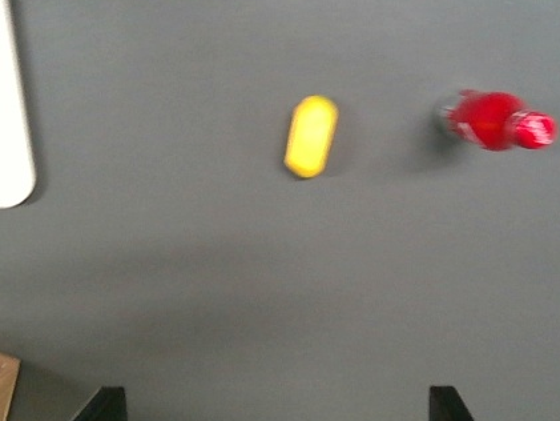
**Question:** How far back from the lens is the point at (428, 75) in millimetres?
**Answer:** 536mm

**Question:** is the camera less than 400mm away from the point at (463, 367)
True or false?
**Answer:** false

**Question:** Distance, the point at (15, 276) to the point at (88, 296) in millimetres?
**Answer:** 84mm

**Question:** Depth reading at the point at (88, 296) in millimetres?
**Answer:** 595mm

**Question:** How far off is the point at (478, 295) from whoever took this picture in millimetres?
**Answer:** 592mm

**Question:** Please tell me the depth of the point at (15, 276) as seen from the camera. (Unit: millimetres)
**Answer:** 591mm

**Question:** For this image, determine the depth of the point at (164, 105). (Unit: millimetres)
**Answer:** 547mm

